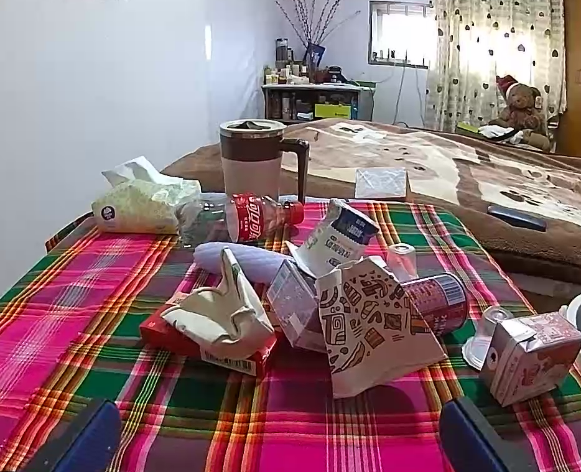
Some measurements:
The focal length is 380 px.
> how far is the spot at <216, 115> from the spot at <173, 367> in real life
Answer in centimeters. Just the number.
206.3
> Please verify whether the lens is less than 18 centimetres from the spot at <313, 255>. Yes or no?
no
> Measure how far the spot at <473, 191> and the spot at <63, 55> are from each other. Answer in centimeters. Just the number.
144.5
